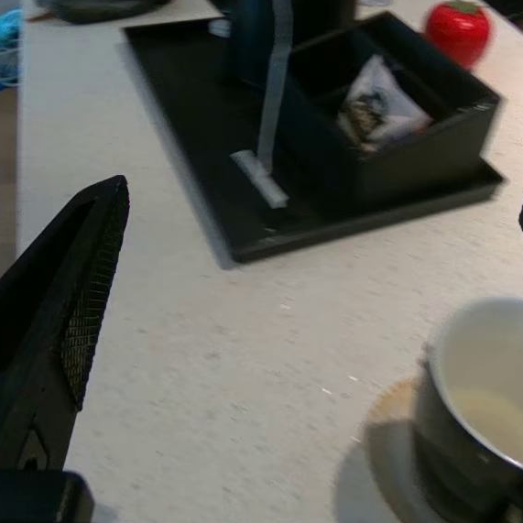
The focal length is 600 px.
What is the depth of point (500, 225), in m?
0.48
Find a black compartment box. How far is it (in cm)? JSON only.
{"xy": [429, 162], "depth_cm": 45.4}
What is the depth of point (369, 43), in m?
0.52
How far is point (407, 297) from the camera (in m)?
0.42
